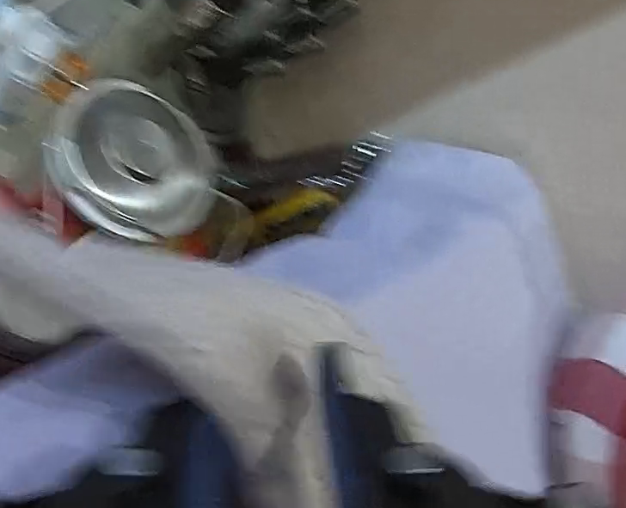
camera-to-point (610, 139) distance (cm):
37.3
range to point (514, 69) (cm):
40.7
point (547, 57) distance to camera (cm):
38.7
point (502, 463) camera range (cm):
22.6
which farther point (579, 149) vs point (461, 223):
point (579, 149)
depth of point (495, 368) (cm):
24.1
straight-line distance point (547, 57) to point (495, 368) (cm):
28.2
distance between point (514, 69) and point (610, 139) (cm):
10.1
